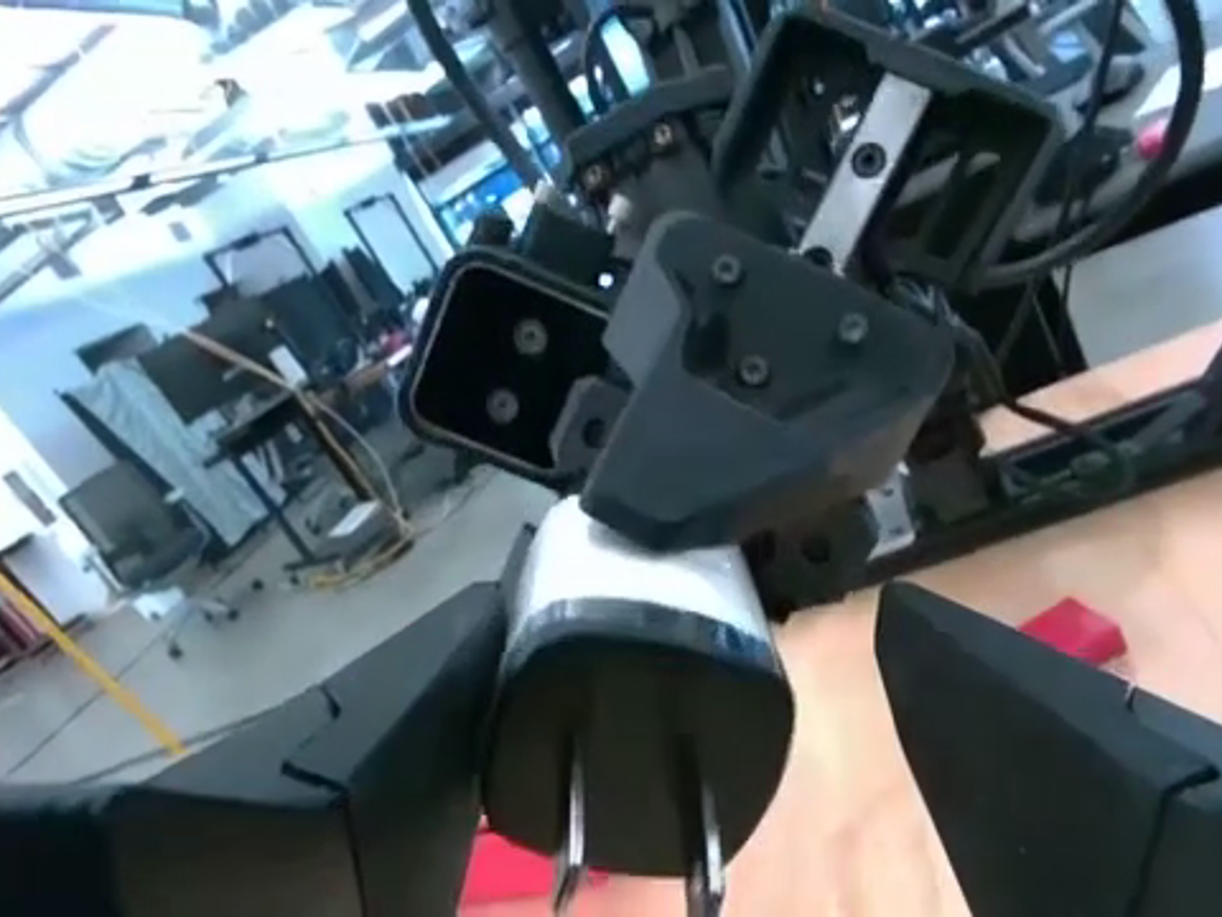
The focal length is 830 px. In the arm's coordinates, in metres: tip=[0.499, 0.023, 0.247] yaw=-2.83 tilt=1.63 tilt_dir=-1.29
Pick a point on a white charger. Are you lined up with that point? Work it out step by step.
White charger: pixel (635, 686)
Going straight down, the gripper lands at: (691, 610)
Gap right in the image ≈ -0.005 m
Gap up in the image ≈ -0.023 m
Image right, in the arm's axes = (cos(yaw), sin(yaw)) = (cos(-2.83), sin(-2.83)) = (-0.952, -0.307)
Image up, in the arm's axes = (-sin(yaw), cos(yaw)) = (0.307, -0.952)
Move = gap right · image right + gap up · image up = -0.005 · (-0.952, -0.307) + (-0.023) · (0.307, -0.952) = (-0.002, 0.023) m
New position = tip + move = (0.499, 0.023) + (-0.002, 0.023) = (0.497, 0.046) m
Length of the move = √((-0.002)² + 0.023²) = 0.023 m
Lined up (within 0.02 m)? 0.023 ≥ 0.02, so no
